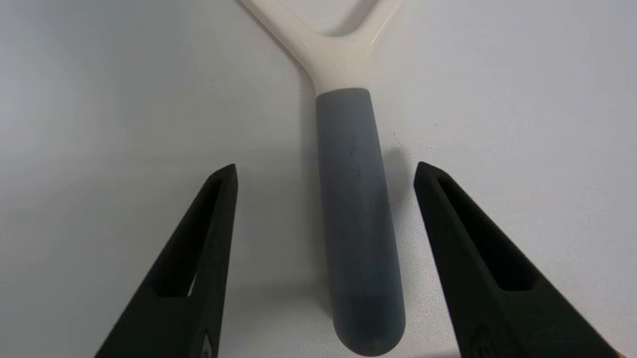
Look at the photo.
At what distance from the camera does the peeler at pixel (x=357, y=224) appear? 11.6 centimetres.
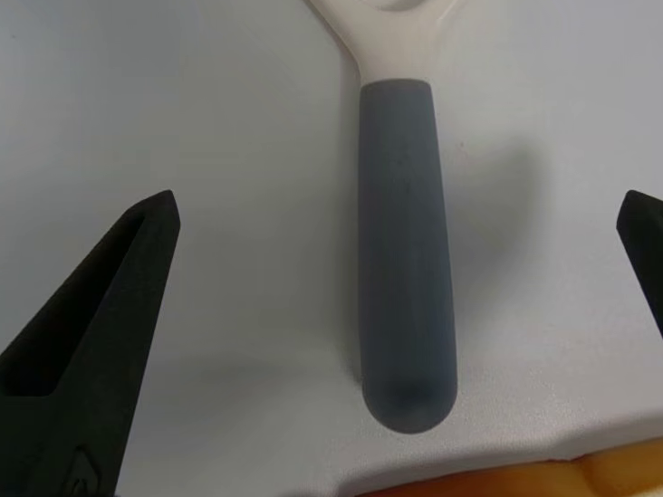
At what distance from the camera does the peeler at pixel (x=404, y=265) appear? 13.6 centimetres.
